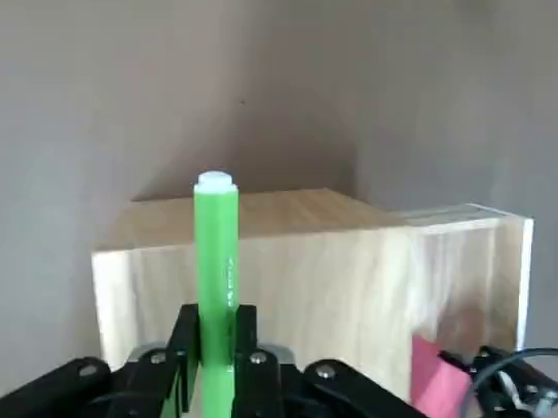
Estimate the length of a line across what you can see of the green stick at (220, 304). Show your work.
True size ≈ 1.4 cm
Edge pixels: (197, 304), (236, 304)
Size in pixels = 236 - 197 = 39 px
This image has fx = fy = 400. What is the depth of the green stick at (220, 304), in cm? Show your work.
Depth = focal length * true size / size in pixels = 400 * 1.4 / 39 = 14.4 cm
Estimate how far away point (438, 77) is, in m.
0.513
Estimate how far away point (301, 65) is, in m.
0.490
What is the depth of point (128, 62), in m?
0.463
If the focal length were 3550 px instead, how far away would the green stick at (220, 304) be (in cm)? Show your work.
Depth = focal length * true size / size in pixels = 3550 * 1.4 / 39 = 127.4 cm
